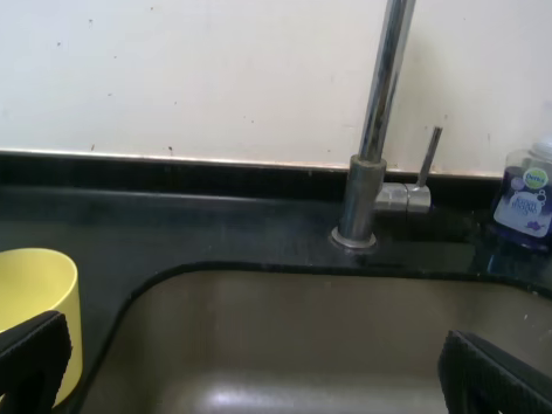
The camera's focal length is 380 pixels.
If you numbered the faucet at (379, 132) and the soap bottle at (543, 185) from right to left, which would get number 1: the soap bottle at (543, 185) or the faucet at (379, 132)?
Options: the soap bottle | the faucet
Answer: the soap bottle
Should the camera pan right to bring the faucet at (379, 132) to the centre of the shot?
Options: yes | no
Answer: yes
